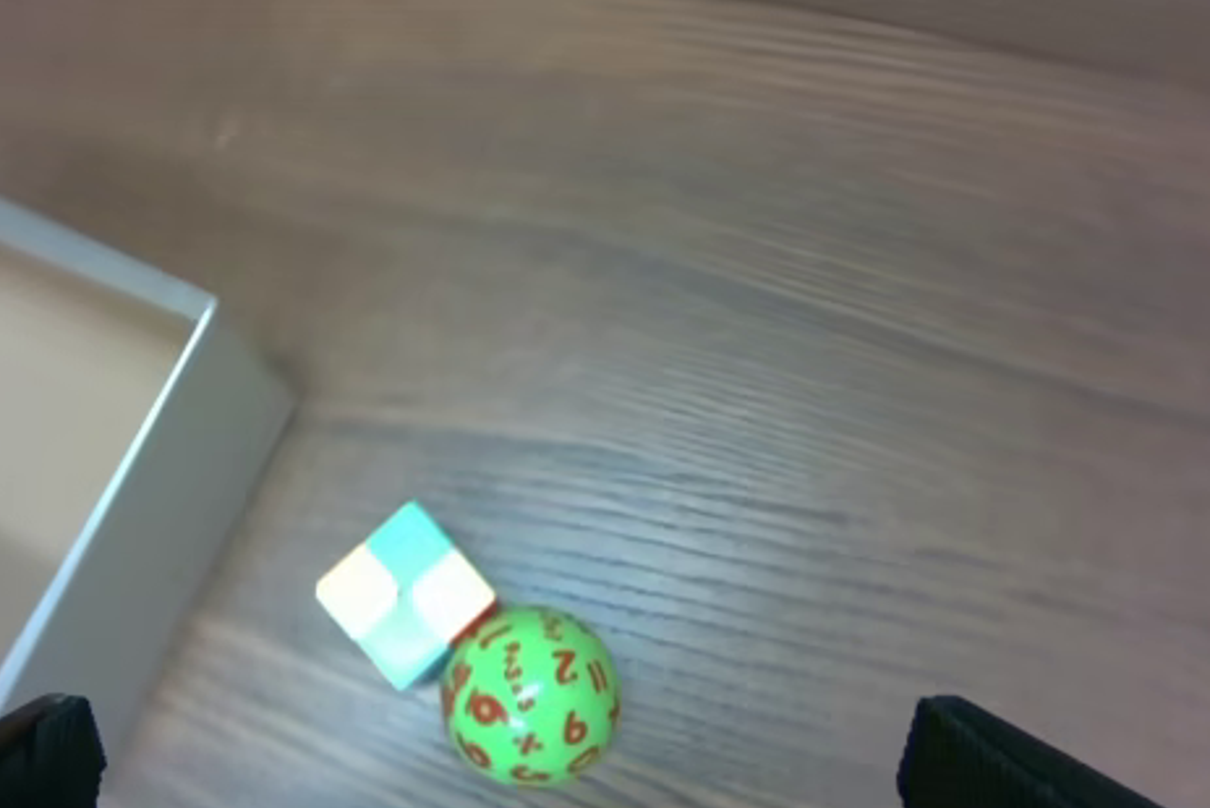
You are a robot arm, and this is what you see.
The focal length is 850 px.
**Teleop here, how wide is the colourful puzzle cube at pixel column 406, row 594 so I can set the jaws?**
5.1 cm

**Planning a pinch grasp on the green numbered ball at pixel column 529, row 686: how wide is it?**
6.2 cm

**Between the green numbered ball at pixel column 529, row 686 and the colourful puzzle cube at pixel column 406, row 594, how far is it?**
5.9 cm

